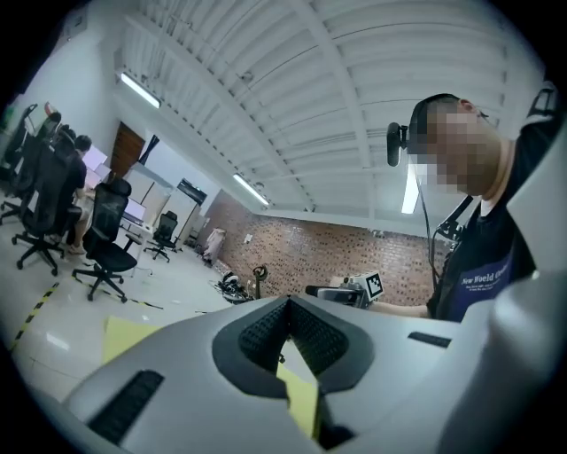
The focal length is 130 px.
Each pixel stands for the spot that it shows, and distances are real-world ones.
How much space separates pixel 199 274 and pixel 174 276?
39.59 inches

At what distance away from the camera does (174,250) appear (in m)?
3.646

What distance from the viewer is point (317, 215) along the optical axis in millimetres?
3282

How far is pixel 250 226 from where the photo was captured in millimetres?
4633

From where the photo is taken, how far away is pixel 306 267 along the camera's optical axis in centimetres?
282.5

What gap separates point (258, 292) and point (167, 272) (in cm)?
216.0

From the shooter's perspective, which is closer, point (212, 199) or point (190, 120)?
point (190, 120)

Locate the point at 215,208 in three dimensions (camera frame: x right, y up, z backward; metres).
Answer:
(-4.237, 1.101, -7.422)

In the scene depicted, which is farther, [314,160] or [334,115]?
[314,160]

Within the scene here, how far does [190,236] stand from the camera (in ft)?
21.079

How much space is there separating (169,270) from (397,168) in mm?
4457

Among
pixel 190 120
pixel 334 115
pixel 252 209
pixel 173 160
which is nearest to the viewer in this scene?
pixel 334 115

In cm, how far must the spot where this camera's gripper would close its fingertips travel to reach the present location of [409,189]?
194.2

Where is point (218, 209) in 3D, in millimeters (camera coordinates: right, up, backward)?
(-3872, 995, -7087)

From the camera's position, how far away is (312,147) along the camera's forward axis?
1.901m

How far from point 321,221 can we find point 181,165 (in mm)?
7736

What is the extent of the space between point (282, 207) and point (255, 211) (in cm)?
103.6

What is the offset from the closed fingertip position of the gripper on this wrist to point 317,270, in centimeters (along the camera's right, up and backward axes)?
(63.0, -84.8, -253.8)

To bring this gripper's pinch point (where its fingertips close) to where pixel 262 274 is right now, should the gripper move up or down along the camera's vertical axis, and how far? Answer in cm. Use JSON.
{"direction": "down", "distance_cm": 52.0}

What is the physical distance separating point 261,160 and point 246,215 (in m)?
2.823

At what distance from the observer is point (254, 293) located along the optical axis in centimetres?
321.6

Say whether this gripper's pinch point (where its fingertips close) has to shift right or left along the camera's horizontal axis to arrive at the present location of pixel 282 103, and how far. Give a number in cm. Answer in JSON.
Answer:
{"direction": "left", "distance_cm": 6.6}

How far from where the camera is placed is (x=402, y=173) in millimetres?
1518

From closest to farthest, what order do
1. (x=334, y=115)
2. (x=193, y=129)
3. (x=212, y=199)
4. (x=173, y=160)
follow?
(x=334, y=115) < (x=193, y=129) < (x=173, y=160) < (x=212, y=199)

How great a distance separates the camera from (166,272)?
204.2 centimetres

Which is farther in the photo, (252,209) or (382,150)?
(252,209)

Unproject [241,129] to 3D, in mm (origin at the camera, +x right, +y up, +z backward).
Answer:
(-811, 1749, -2029)
